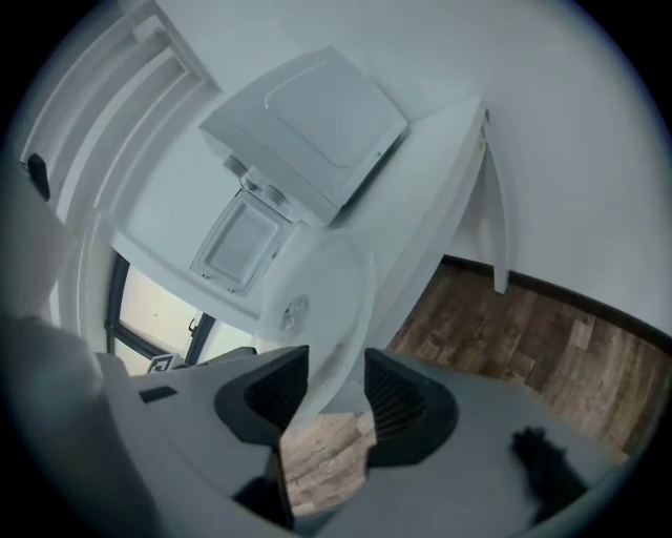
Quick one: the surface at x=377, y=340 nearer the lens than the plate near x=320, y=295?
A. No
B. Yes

B. Yes

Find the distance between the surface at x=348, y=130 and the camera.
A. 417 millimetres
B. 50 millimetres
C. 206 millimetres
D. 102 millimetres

C. 206 millimetres

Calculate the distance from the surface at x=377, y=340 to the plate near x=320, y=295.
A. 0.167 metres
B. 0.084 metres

B. 0.084 metres

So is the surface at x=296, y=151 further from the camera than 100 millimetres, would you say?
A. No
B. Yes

B. Yes

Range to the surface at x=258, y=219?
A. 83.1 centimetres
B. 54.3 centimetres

B. 54.3 centimetres

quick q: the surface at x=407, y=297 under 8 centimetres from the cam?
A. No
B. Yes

A. No

